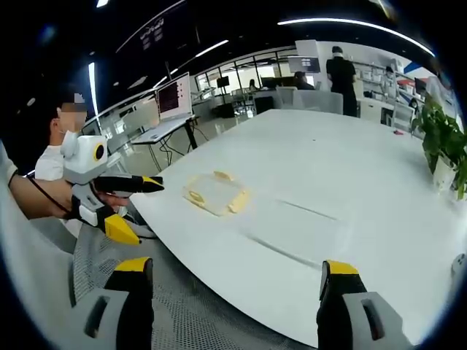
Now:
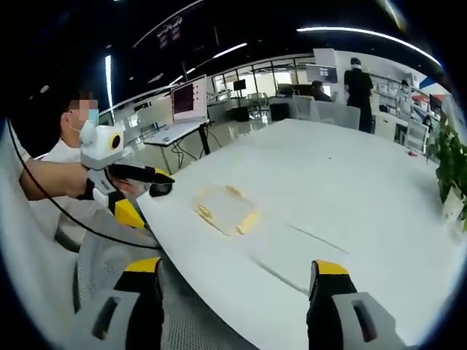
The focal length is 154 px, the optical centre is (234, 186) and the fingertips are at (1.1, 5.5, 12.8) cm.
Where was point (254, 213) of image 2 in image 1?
[244, 193]
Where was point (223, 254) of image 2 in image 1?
[216, 234]
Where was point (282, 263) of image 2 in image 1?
[275, 236]
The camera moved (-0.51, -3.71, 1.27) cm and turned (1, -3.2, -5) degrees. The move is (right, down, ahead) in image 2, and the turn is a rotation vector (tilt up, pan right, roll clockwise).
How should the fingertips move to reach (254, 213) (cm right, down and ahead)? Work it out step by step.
In image 1: (244, 193)
Lens distortion: small
Corrected for the turn = (244, 193) rotated by (-1, 3.2, 5) degrees = (252, 197)
Shift in y = 197 - 213 = -16 px
Pixels from centre = 197 - 186 = 11 px
Depth = (focal length × move down - pixels from centre × move ahead) / shift = (154 × (-3.71) - 11 × 1.27) / (-16) = (-571.34 - 13.97) / (-16) = -585.31 / (-16) = 36.6 cm
Right of the camera = (x - centre x) × depth / focal length = (254 - 234) × 36.6 / 154 = 4.8 cm
Down from the camera = (y - centre y) × depth / focal length = (213 - 186) × 36.6 / 154 = 6.4 cm
Offset = (right, down, depth) - fingertips = (4.8, 6.4, 36.6) - (1.1, 5.5, 12.8) = (3.7, 0.9, 23.8) cm
Between the fingers? no
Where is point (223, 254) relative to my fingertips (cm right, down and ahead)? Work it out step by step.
In image 1: (216, 234)
Lens distortion: too large to triangulate
Estimated depth ≈ 28.0 cm
Right of the camera ≈ -2.1 cm
Down from the camera ≈ 13.3 cm
Offset = (right, down, depth) - fingertips = (-2.1, 13.3, 28.0) - (1.1, 5.5, 12.8) = (-3.2, 7.8, 15.2) cm
Between the fingers? no
